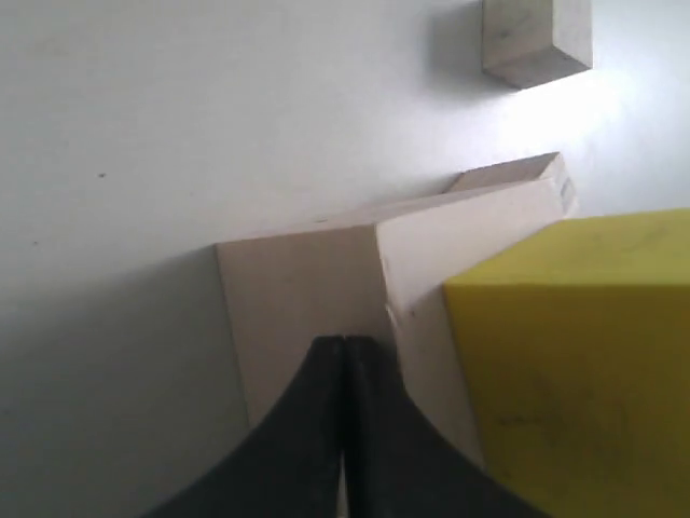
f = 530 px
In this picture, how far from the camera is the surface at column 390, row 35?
About 0.227 meters from the camera.
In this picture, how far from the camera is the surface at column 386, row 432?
About 0.078 meters from the camera.
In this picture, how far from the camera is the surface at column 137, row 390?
About 0.153 meters from the camera.
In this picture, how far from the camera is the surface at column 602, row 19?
About 0.356 meters from the camera.
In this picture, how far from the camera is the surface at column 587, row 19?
About 0.259 meters from the camera.
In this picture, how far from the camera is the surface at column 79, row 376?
About 0.144 meters from the camera.
